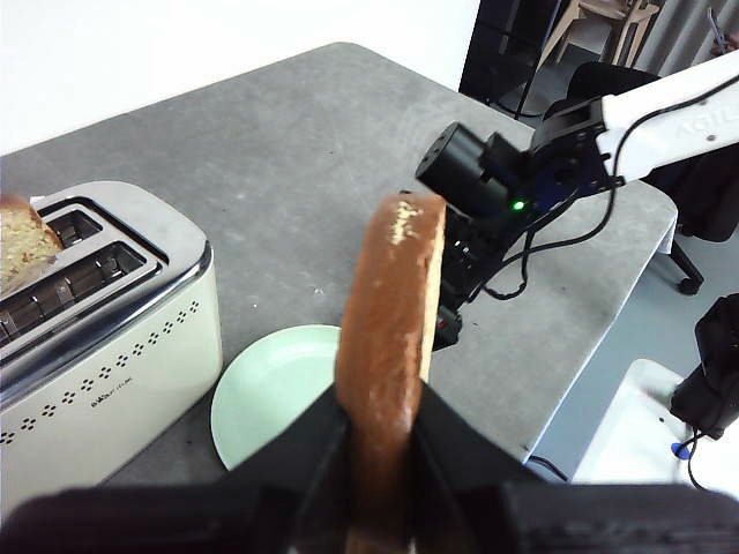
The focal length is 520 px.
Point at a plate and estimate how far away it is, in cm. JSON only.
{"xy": [283, 372], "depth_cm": 56.0}
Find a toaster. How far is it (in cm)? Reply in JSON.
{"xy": [111, 337], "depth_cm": 36.0}
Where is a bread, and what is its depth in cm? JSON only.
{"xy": [388, 322], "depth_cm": 9.8}
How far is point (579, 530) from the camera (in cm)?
5.2
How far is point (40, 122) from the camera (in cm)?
76.6
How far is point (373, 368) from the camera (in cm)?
9.7
